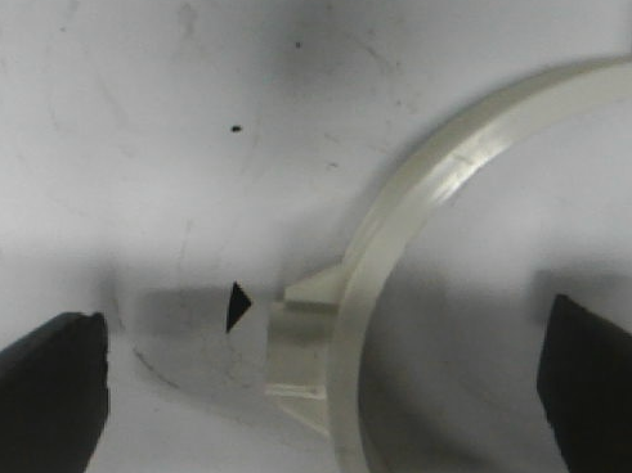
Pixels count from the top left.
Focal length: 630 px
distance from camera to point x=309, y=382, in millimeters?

Approx. 123 mm

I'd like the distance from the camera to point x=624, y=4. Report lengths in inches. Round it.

Approx. 5 in

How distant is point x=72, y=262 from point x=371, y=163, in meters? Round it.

Approx. 0.06 m

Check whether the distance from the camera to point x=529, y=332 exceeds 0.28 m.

No

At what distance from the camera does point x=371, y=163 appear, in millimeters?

Approx. 127 mm

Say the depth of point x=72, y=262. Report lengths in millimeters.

Approx. 132 mm

